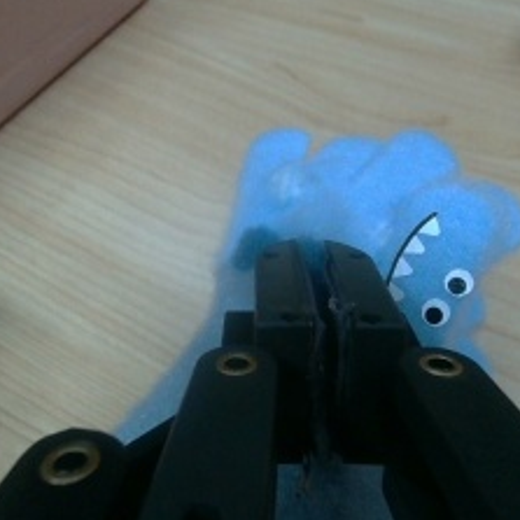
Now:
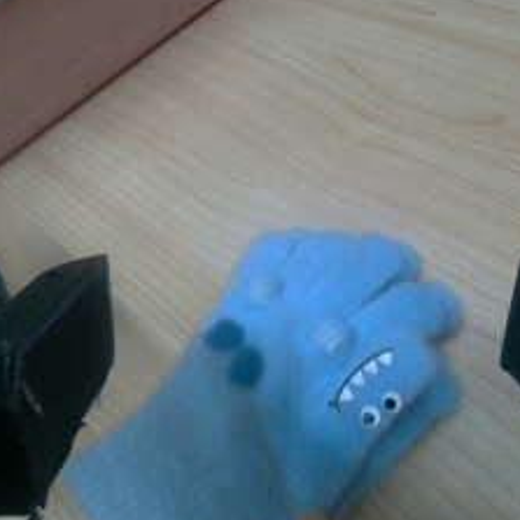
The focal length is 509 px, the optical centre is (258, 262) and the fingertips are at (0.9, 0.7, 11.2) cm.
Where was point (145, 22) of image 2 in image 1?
[67, 32]
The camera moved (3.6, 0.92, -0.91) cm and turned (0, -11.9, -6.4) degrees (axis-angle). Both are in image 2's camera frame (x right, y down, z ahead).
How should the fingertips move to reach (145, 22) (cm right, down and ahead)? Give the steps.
Match in image 1: (67, 32)
Lens distortion: small
Without the rotation = (67, 32) rotated by (0, 11.9, 6.4) degrees = (205, 30)
Parallax in x = 205 - 145 = 60 px
Pixels from centre = 205 - 258 = -53 px
Depth = (focal length * move right - pixels from centre * move ahead) / parallax = (509 * 3.6 - (-53) * (-0.91)) / 60 = (1832.4 - 48.23) / 60 = 1784.17 / 60 = 29.7 cm
Right of the camera ~ -6.6 cm
Down from the camera ~ -14.2 cm
Offset = (right, down, depth) - fingertips = (-6.6, -14.2, 29.7) - (0.9, 0.7, 11.2) = (-7.5, -14.9, 18.5) cm
Between the fingers? no
